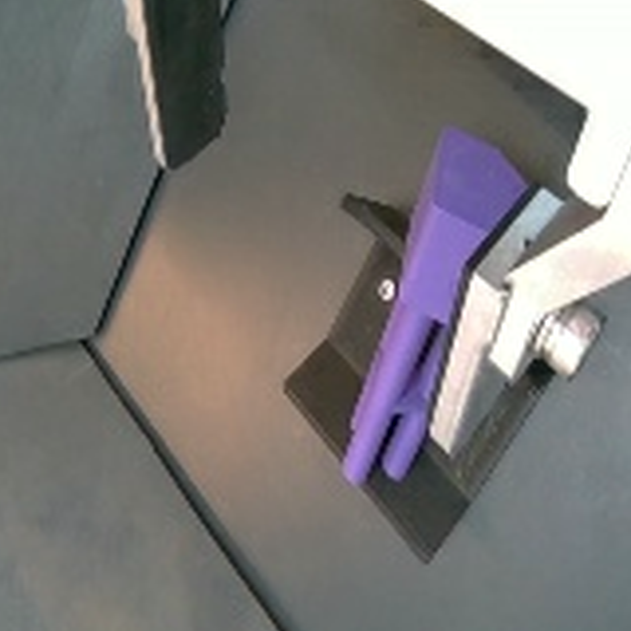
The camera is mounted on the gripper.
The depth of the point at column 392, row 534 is 396 mm.
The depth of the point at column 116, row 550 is 445 mm.
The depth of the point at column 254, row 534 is 446 mm.
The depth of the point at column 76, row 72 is 439 mm.
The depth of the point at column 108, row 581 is 435 mm.
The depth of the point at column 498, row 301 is 105 mm.
